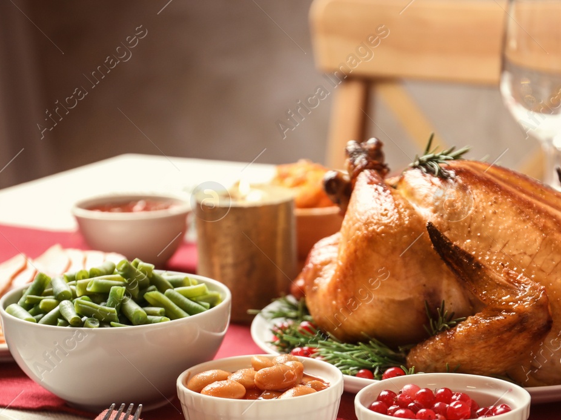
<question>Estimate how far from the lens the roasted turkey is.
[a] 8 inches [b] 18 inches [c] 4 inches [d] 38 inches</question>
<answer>d</answer>
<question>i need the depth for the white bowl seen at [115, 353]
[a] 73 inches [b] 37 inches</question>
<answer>b</answer>
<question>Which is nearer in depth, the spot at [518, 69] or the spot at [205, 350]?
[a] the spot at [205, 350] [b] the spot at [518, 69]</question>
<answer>a</answer>
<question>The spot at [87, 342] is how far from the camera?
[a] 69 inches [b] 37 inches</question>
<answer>b</answer>
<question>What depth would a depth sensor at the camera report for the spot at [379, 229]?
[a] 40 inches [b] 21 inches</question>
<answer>a</answer>
